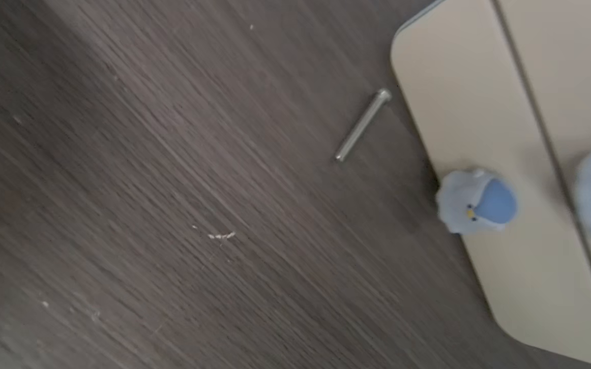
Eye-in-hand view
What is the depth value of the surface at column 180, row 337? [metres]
0.133 metres.
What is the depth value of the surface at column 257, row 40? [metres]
0.164 metres.
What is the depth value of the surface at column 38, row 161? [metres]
0.116 metres.
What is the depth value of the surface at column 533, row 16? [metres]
0.144 metres.
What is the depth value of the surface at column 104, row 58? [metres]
0.131 metres.
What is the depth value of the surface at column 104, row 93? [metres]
0.129 metres.
